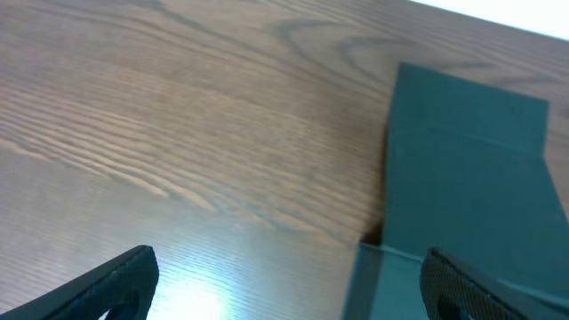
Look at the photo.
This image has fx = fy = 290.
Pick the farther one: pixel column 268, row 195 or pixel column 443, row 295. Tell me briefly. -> Pixel column 268, row 195, I'd say.
